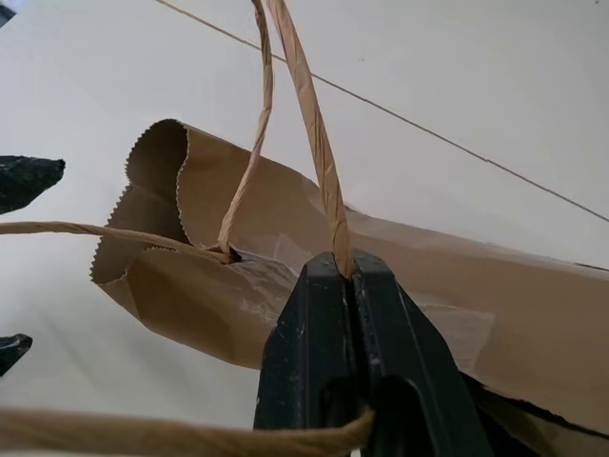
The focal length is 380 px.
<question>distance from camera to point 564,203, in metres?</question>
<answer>Depth: 0.241 metres.</answer>
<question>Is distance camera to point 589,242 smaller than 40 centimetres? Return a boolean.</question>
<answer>true</answer>
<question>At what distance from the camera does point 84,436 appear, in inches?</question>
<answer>I'd estimate 3.2 inches.</answer>
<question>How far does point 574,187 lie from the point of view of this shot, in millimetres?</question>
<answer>Estimated at 243 millimetres.</answer>
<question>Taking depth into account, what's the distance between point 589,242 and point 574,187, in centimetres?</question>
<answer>About 3.9 centimetres, straight-line.</answer>
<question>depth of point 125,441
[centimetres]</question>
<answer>Its depth is about 6.8 centimetres.</answer>
